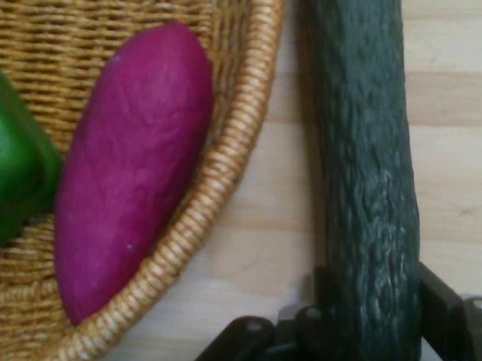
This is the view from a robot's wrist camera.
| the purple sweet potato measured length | 11.3 centimetres |
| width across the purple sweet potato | 4.3 centimetres |
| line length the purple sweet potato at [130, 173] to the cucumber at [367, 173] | 8.2 centimetres |
